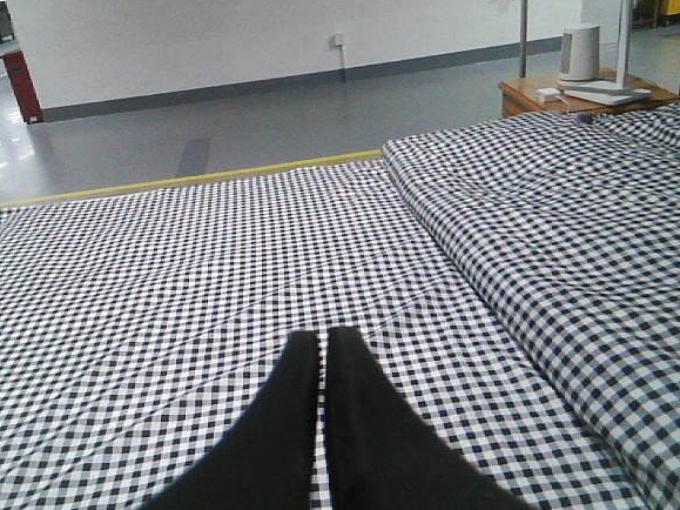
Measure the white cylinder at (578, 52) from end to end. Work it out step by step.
Real span: about 17.8 cm
Edges: (578, 24), (578, 80)
Apparent span = 80 - 24 = 56 px
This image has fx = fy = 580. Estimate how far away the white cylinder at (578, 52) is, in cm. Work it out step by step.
Depth = focal length * real span / apparent span = 580 * 17.8 / 56 = 184.4 cm
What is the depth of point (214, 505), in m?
0.062
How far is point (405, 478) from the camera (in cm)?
6.8
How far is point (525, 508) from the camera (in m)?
0.060
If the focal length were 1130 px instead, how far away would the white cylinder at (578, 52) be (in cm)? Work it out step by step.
Depth = focal length * real span / apparent span = 1130 * 17.8 / 56 = 359.2 cm
